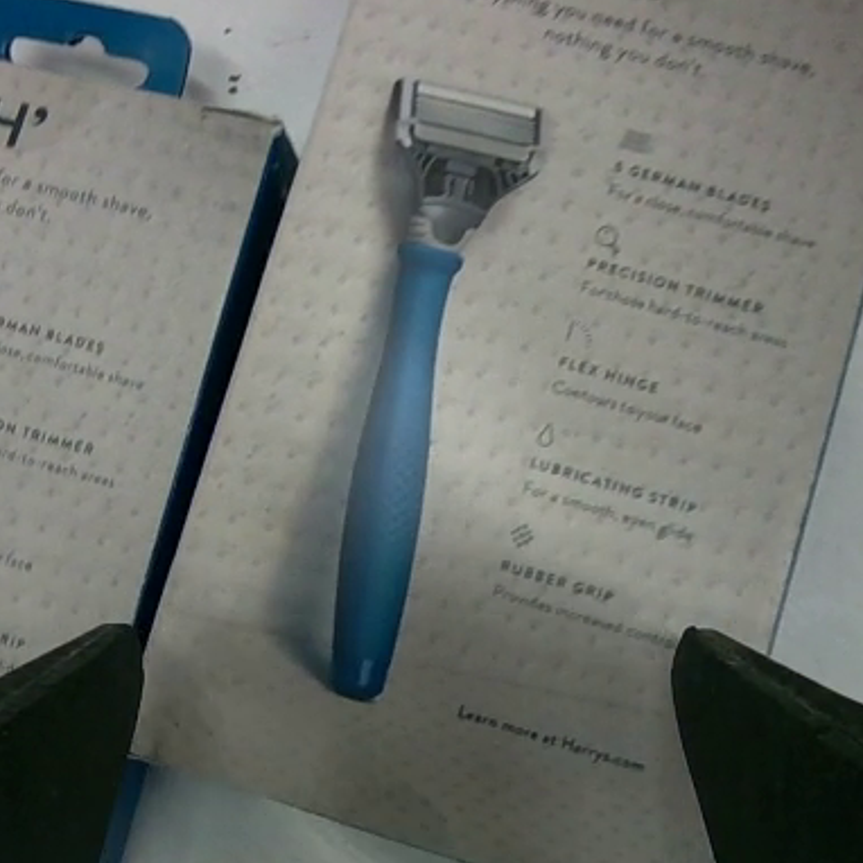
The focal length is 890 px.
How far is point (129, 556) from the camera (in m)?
0.169
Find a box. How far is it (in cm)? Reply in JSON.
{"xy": [615, 423], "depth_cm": 16.5}
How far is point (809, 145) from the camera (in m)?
0.167
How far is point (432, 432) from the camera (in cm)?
16.6
